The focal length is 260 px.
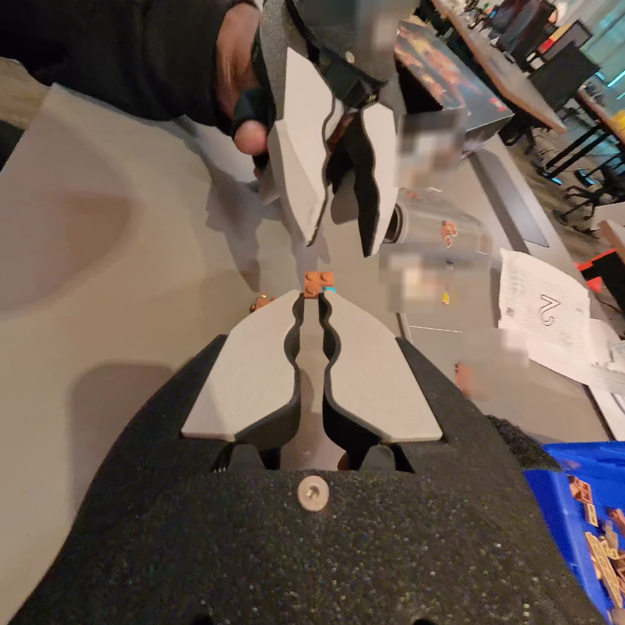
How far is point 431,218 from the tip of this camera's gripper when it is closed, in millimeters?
202

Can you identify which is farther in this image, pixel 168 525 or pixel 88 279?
pixel 88 279

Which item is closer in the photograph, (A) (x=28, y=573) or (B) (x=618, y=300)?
(A) (x=28, y=573)

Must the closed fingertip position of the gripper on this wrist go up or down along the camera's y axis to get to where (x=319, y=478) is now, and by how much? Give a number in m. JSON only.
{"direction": "down", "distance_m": 0.042}

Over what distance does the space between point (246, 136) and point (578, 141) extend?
17.543 feet

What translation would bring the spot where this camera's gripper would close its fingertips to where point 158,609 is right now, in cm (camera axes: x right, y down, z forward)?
(-2.2, 5.2, -10.7)

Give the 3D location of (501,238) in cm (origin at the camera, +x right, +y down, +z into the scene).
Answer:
(29.7, -11.7, 41.2)

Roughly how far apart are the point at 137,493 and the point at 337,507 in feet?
0.131

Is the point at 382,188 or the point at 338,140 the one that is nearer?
the point at 382,188

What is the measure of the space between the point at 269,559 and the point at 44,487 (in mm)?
142

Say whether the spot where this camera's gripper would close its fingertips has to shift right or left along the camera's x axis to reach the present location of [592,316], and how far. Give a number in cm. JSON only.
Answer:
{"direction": "right", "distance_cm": 45.3}

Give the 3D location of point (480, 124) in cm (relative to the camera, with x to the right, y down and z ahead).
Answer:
(23.6, -26.3, 36.7)

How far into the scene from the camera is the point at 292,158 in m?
0.121

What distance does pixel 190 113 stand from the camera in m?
0.221

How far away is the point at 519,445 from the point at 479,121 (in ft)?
1.385

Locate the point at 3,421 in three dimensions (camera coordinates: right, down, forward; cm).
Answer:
(-14.3, 5.0, 12.1)

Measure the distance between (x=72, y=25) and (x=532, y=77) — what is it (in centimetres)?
354.7

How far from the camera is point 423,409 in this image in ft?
0.230

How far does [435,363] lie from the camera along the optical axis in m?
0.241

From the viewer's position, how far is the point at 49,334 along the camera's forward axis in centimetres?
14.1

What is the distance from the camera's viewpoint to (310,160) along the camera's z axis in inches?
4.87

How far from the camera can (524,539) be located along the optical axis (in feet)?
0.156

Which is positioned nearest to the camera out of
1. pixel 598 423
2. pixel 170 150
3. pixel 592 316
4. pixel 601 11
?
pixel 170 150

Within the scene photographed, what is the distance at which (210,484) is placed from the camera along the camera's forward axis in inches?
1.98

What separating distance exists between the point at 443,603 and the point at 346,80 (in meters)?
0.209

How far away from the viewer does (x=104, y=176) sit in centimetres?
19.2

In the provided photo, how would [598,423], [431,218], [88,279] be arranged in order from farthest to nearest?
1. [598,423]
2. [431,218]
3. [88,279]
